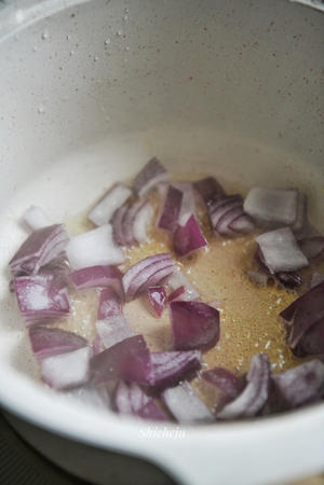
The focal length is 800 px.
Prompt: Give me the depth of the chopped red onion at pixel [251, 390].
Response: About 31.5 centimetres.

